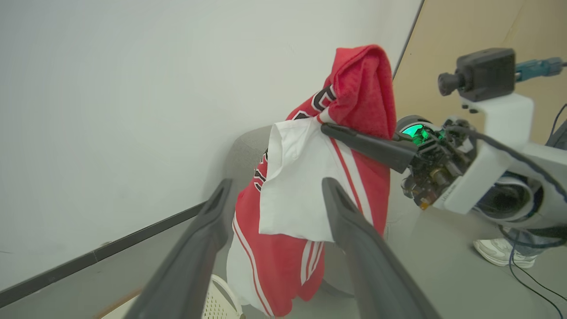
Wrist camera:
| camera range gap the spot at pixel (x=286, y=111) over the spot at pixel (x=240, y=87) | 218 millimetres |
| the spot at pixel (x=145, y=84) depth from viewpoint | 464 millimetres |
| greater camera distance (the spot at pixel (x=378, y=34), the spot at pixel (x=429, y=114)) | the spot at pixel (x=429, y=114) |
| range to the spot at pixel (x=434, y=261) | 775 millimetres |
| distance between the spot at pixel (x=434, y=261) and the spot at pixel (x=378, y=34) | 1123 millimetres |
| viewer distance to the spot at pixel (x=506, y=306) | 652 millimetres |
